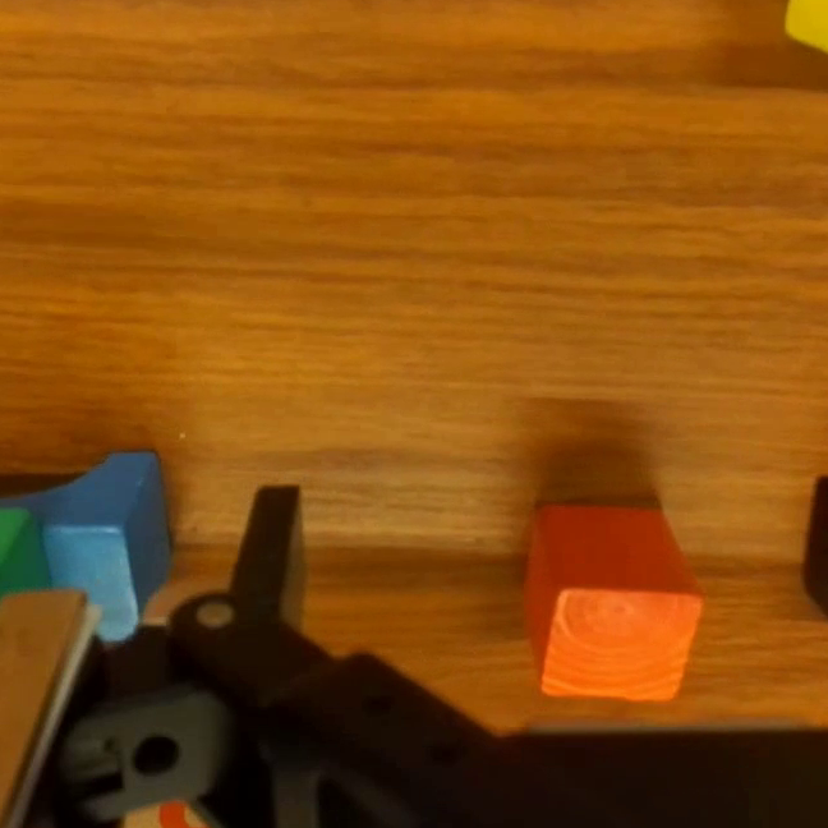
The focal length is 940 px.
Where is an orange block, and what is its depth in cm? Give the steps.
Pixel: (613, 597)
Edges: (609, 697), (618, 508)
Size in pixels = sqrt((618 - 609)^2 + (697 - 508)^2) = 189 px
True size ≈ 4.1 cm
Depth = focal length * true size / size in pixels = 940 * 4.1 / 189 = 20.4 cm
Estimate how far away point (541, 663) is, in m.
0.201
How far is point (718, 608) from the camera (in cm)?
23.1
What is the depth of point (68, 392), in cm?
20.4
